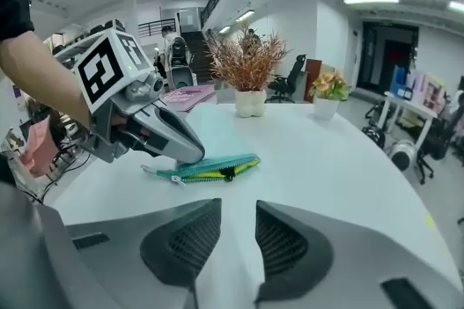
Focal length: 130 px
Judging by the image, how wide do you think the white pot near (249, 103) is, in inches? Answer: 3.4 in
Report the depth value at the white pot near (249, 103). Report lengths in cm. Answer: Approximately 38.1 cm.
